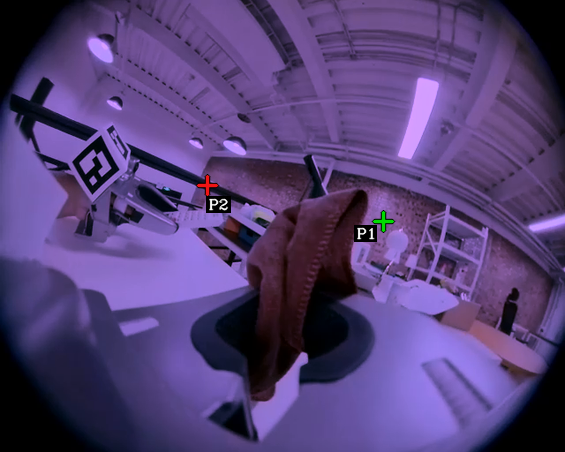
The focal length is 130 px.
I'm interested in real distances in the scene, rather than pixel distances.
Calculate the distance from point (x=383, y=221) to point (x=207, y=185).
8.7 feet
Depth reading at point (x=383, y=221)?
6.8 feet
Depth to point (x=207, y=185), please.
3.1 feet
